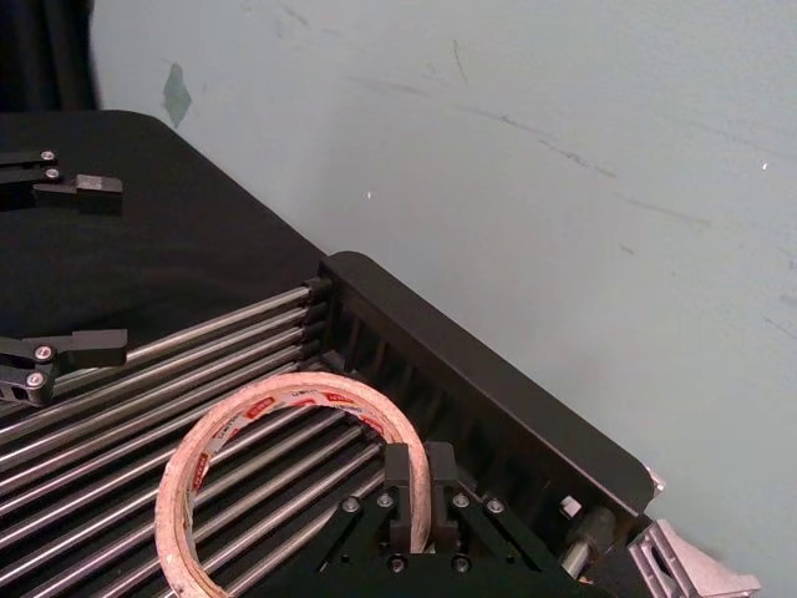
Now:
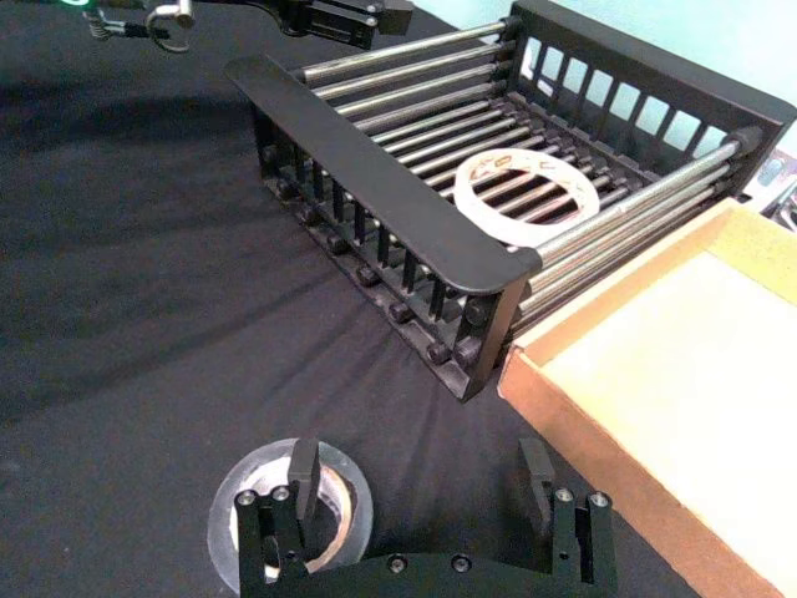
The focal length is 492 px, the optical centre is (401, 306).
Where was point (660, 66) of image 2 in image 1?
[493, 392]
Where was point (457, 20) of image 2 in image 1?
[289, 214]
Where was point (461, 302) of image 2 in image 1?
out of view
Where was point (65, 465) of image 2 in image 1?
out of view
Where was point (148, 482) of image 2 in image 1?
out of view
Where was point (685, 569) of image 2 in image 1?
out of view
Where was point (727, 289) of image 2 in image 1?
out of view
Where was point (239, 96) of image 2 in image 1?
out of view
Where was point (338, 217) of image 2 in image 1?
out of view
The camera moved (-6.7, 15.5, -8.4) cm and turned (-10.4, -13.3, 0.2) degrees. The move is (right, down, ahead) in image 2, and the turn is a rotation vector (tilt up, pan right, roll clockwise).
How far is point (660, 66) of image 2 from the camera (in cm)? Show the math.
Match in image 1: (493, 392)
Lens distortion: small
Without the rotation = (493, 392) rotated by (10.4, 13.3, -0.2) degrees = (617, 304)
Disparity in y = 304 - 66 = 238 px
Pixels from centre = 304 - 306 = -2 px
Depth = (focal length * move down - pixels from centre * move ahead) / disparity = (492 * 15.5 - (-2) * (-8.4)) / 238 = (7626 - 16.8) / 238 = 7609.2 / 238 = 32.0 cm
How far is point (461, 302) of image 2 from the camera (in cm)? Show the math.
Match in image 1: out of view, so can't triangulate
Depth by eye: about 26.6 cm
